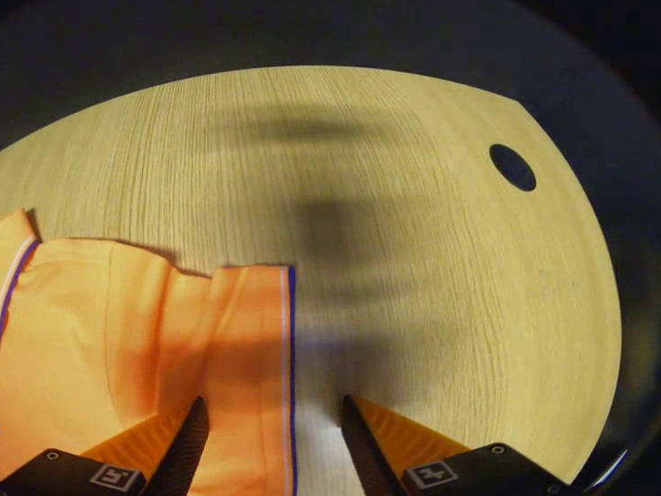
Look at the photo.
The surface at (163, 259) lies at a distance from the surface at (256, 356) of about 7.8 centimetres.
The surface at (203, 475) lies at a distance from the surface at (362, 329) of about 12.7 centimetres.
The distance separating the surface at (118, 443) and the surface at (91, 144) is roughly 23.9 centimetres.
Along the viewing axis, the surface at (91, 144) lies beyond the surface at (256, 356) by 3.4 centimetres.
From the viewpoint of this photo, the surface at (201, 277) is 13.7 centimetres away.
